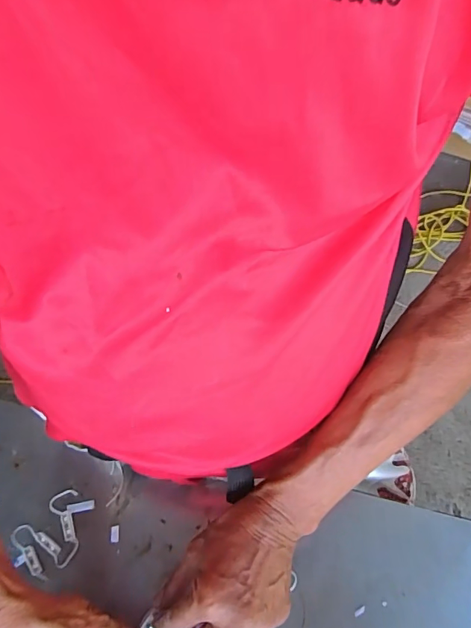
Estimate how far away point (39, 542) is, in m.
0.425
